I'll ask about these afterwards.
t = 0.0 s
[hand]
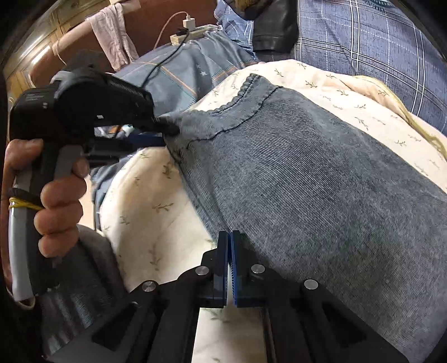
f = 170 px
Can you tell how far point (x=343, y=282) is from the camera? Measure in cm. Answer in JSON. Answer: {"value_cm": 8.2}
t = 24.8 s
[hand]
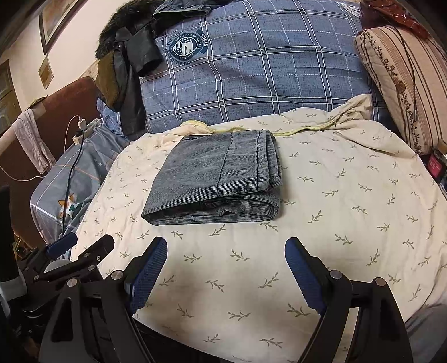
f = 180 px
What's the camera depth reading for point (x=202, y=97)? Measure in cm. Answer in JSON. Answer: {"value_cm": 50.4}
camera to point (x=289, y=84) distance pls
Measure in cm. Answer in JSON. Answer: {"value_cm": 40.6}
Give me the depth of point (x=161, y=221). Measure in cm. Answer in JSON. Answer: {"value_cm": 28.5}
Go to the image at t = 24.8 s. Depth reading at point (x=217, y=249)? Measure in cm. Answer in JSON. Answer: {"value_cm": 22.9}
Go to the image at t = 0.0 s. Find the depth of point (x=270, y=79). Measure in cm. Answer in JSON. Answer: {"value_cm": 29.9}
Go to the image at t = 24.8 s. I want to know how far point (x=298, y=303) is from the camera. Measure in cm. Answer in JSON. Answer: {"value_cm": 14.9}
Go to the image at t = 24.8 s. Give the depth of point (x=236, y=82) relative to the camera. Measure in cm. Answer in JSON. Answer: {"value_cm": 45.8}
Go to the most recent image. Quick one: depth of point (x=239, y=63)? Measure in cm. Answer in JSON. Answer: {"value_cm": 42.1}
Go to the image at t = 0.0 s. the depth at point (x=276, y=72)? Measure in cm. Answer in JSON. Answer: {"value_cm": 29.7}
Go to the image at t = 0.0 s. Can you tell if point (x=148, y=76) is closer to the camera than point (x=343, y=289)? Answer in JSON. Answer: {"value": false}
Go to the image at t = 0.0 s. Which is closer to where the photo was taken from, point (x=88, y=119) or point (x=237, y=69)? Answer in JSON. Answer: {"value": "point (x=88, y=119)"}
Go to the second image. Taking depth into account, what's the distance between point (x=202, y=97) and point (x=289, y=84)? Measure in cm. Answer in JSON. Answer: {"value_cm": 26.1}
